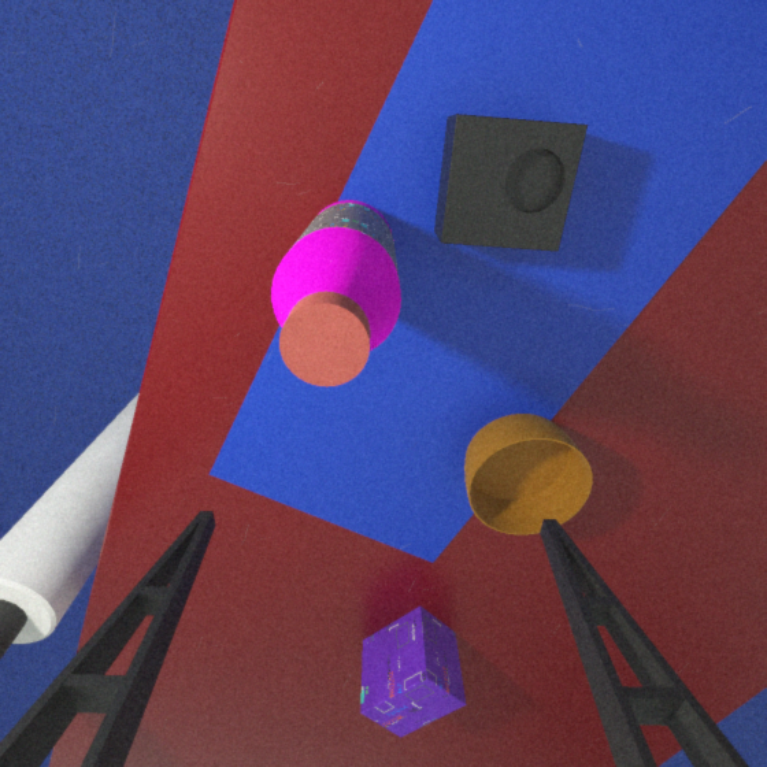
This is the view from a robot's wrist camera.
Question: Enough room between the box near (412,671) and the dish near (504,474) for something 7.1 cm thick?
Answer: yes

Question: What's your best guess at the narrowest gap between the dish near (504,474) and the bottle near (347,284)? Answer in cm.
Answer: 13.7

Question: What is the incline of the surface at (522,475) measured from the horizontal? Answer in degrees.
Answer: 0

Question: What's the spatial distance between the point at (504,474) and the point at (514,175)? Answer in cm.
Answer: 22.8

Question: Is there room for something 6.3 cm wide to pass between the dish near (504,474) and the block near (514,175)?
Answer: yes

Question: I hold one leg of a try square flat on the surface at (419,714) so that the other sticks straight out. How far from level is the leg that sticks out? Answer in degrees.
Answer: 90

